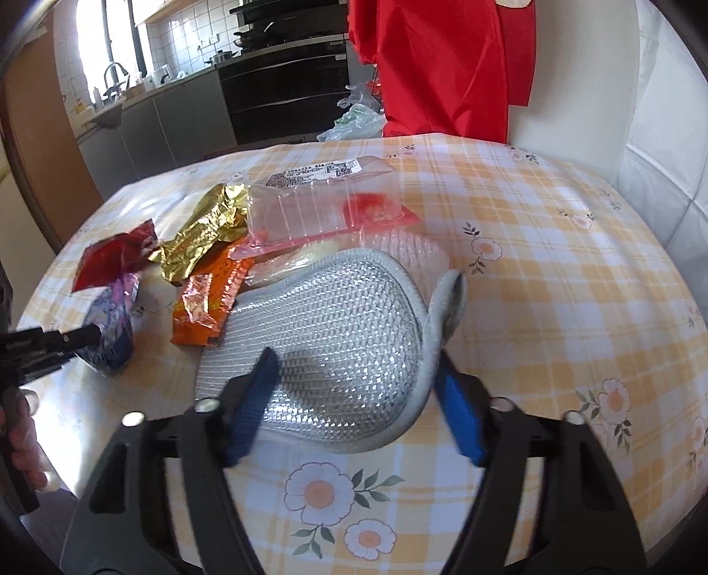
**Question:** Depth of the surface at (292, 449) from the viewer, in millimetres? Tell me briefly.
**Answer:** Roughly 132 mm.

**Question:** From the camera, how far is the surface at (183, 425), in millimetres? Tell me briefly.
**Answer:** 60 mm from the camera.

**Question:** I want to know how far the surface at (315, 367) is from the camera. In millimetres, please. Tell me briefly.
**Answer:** 110 mm.

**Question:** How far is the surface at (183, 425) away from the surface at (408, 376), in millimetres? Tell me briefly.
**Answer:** They're about 76 mm apart.

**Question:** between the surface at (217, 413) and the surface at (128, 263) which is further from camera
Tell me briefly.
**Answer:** The surface at (128, 263), it's more distant.

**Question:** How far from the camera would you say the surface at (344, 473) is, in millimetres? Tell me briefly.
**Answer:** It's 121 mm away.

